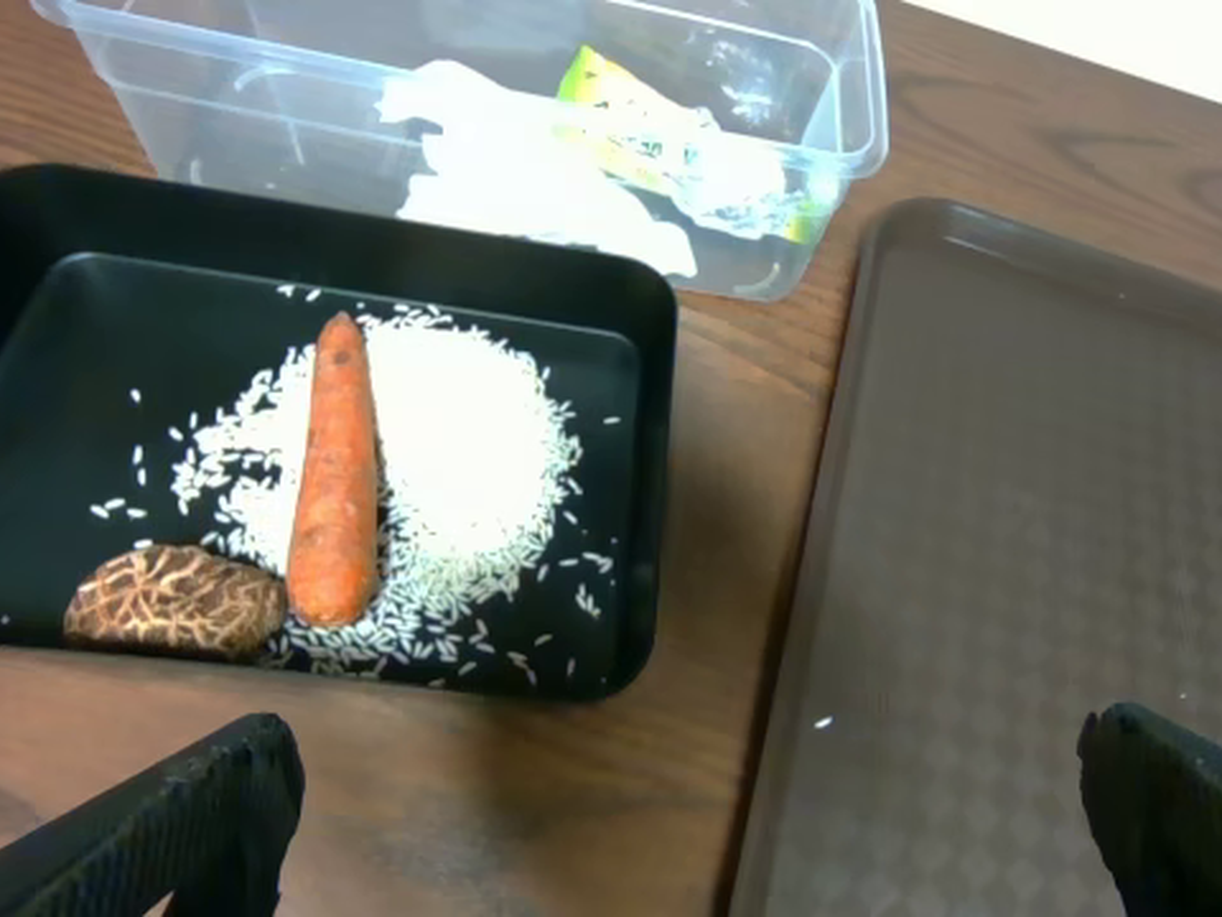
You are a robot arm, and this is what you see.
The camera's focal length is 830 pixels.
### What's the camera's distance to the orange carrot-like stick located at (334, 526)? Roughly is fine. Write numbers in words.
twenty-eight centimetres

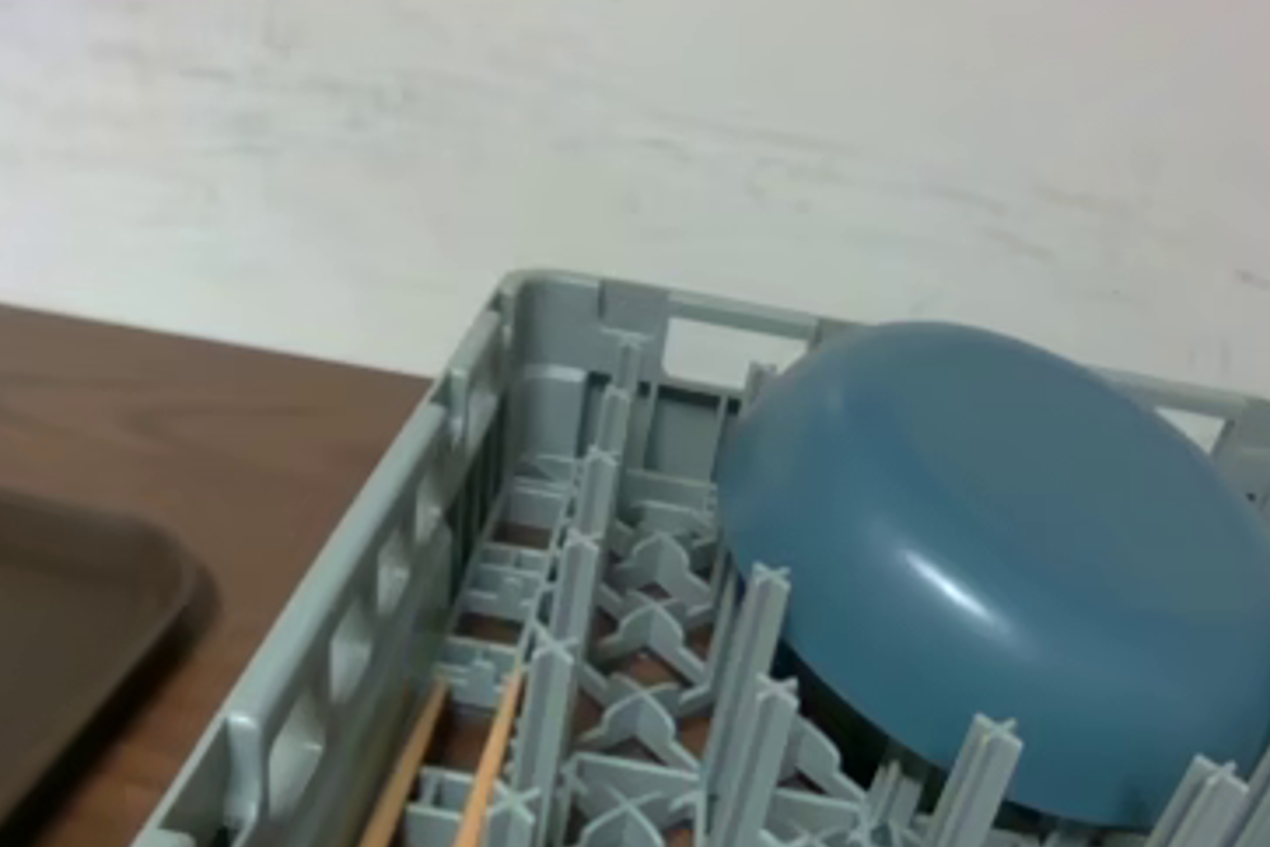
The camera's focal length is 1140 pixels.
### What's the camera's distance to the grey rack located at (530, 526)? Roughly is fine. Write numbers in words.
forty-nine centimetres

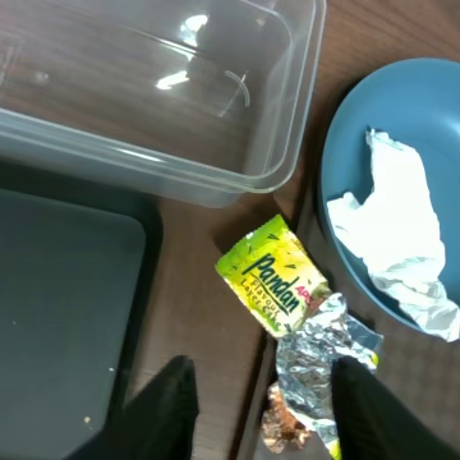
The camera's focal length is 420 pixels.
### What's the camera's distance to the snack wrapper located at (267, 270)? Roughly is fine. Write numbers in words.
twenty-seven centimetres

